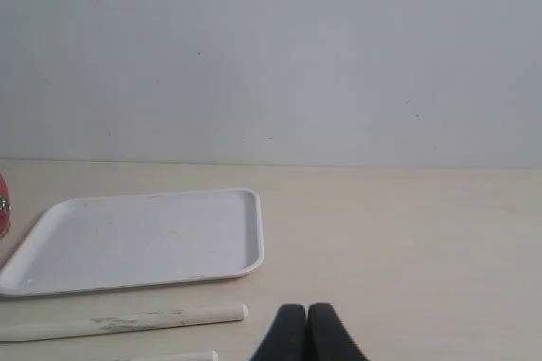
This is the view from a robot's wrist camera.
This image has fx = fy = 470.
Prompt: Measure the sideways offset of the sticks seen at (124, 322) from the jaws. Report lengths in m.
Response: Something like 0.155 metres left.

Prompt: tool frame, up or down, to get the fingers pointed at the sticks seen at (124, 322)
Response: The gripper should go down.

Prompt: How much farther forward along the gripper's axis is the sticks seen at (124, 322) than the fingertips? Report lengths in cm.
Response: The sticks seen at (124, 322): 25.4 centimetres.

